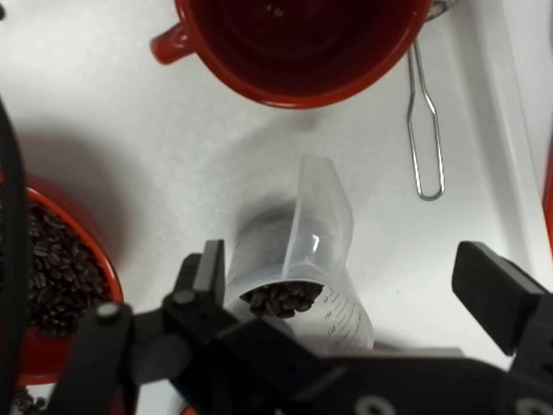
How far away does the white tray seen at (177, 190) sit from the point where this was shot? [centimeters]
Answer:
26.7
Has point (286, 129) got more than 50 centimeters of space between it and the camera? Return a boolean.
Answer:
False
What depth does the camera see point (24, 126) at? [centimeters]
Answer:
24.7
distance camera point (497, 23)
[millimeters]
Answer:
214
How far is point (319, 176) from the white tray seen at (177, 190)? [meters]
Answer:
0.091
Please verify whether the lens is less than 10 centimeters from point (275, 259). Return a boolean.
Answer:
False
